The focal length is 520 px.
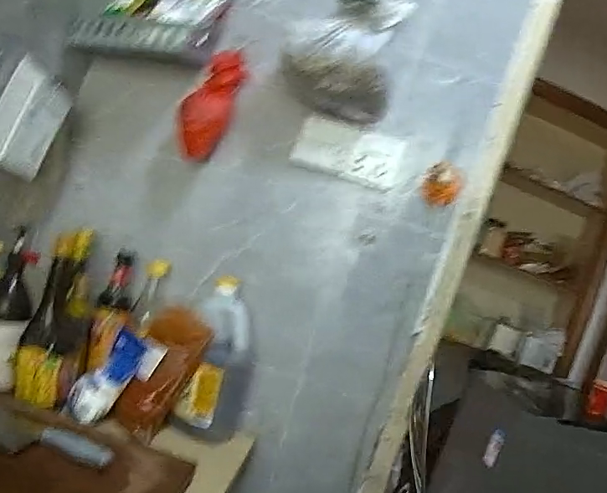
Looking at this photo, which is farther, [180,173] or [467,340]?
[467,340]

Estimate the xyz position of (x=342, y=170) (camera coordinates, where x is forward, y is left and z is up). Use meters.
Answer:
(0.849, -0.060, 0.127)

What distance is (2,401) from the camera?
2.115ft

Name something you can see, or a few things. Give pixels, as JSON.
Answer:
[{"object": "thin table knife", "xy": [419, 454]}]

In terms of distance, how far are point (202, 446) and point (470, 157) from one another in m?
0.640

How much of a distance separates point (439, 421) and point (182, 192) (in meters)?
1.344

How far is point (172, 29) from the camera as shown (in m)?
0.778

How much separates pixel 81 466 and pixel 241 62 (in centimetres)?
65.8

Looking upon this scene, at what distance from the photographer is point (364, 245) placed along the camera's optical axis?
0.847m

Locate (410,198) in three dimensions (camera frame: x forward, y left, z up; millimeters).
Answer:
(843, -172, 82)

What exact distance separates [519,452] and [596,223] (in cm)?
130.8

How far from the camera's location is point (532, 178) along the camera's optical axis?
6.786ft

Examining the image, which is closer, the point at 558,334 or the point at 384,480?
the point at 384,480

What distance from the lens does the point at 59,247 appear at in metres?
0.708

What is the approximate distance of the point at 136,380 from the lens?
0.739 meters

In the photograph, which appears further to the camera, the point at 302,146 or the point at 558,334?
the point at 558,334

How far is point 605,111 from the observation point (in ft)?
6.452

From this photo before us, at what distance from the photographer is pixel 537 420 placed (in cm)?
114.1
